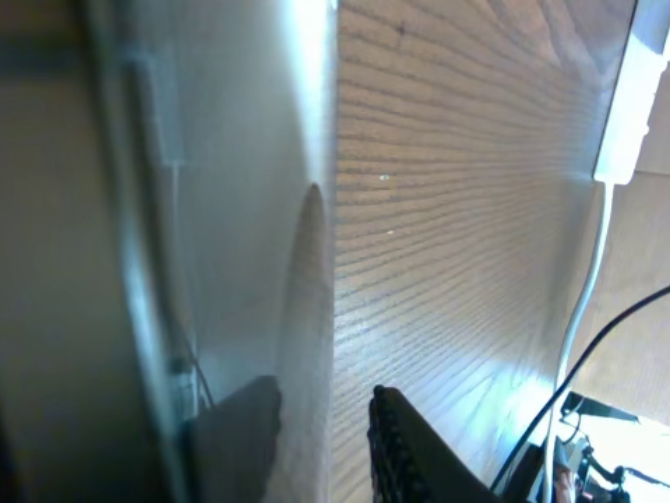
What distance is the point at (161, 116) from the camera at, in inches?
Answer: 2.6 in
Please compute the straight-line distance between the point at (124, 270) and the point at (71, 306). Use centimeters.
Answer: 0.9 cm
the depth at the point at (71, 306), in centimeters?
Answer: 6.2 cm
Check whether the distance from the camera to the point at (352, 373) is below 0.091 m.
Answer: no
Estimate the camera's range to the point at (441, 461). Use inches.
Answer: 2.5 in
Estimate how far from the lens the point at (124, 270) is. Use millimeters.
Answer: 67 mm
